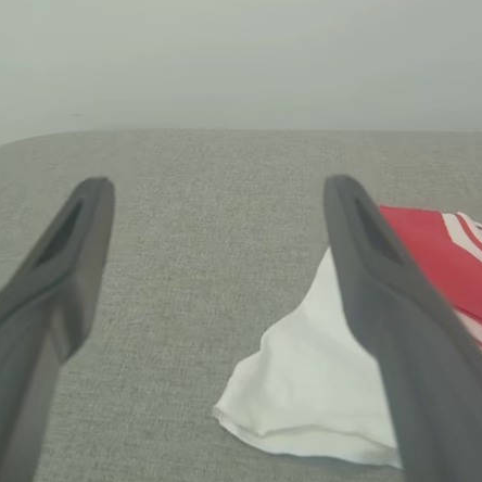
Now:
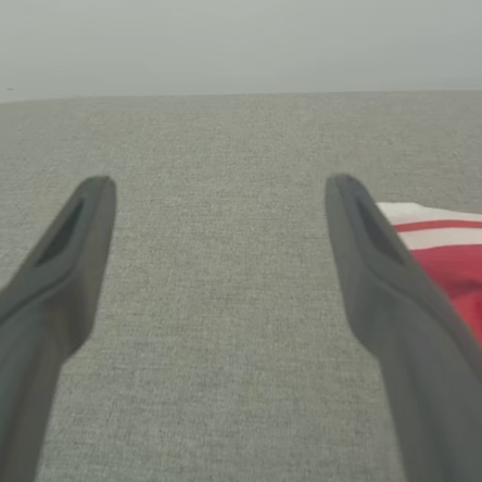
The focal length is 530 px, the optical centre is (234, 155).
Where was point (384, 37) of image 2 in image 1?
[449, 73]
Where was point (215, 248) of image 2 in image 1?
[298, 295]
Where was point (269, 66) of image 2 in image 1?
[331, 99]
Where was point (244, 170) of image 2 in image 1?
[321, 215]
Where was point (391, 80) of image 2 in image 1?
[454, 116]
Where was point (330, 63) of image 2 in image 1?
[393, 98]
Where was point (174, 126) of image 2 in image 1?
[246, 164]
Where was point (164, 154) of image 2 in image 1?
[240, 194]
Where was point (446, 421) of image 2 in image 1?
on the gripper
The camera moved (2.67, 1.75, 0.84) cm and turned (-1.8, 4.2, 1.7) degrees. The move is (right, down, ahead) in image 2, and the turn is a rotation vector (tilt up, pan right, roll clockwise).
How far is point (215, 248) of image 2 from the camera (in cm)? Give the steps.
In image 1: (298, 295)
Lens distortion: small
Without the rotation = (298, 295) rotated by (1.8, -4.2, -1.7) degrees = (262, 275)
Disparity in x = 262 - 215 = 47 px
Pixels from centre = 262 - 234 = 28 px
Depth = (focal length * move right - pixels from centre * move ahead) / disparity = (530 * 2.67 - 28 * 0.84) / 47 = (1415.1 - 23.52) / 47 = 1391.58 / 47 = 29.6 cm
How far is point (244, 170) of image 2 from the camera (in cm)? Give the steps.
In image 1: (321, 215)
Lens distortion: small
Without the rotation = (321, 215) rotated by (1.8, -4.2, -1.7) degrees = (283, 196)
Disparity in x = 283 - 244 = 39 px
Pixels from centre = 283 - 234 = 49 px
Depth = (focal length * move right - pixels from centre * move ahead) / disparity = (530 * 2.67 - 49 * 0.84) / 39 = (1415.1 - 41.16) / 39 = 1373.94 / 39 = 35.2 cm
